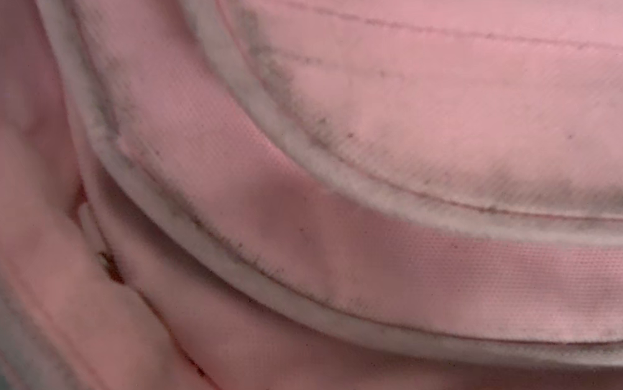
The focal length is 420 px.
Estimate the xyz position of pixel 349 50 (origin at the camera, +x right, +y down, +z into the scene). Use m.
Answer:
(0.007, -0.024, 0.078)

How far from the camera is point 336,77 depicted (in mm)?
78

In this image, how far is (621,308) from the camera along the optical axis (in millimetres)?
82

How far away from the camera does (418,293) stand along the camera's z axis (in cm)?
8.2

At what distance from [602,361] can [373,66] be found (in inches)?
2.88

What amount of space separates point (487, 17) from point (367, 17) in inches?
0.91

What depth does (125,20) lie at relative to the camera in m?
0.077

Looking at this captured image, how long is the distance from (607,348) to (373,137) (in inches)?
2.51

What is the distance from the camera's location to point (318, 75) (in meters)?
0.077

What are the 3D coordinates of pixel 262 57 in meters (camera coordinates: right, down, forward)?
(-0.008, -0.022, 0.077)

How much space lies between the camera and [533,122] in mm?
80

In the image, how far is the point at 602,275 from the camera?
0.082 meters

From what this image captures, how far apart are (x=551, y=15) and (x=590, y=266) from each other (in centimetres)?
4.6

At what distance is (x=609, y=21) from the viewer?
83 millimetres

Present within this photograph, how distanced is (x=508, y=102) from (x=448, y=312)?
0.130 feet

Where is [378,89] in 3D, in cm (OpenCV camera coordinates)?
(1.2, -1.8, 7.8)

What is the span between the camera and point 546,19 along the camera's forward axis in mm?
82

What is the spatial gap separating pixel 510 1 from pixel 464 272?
1.90 inches
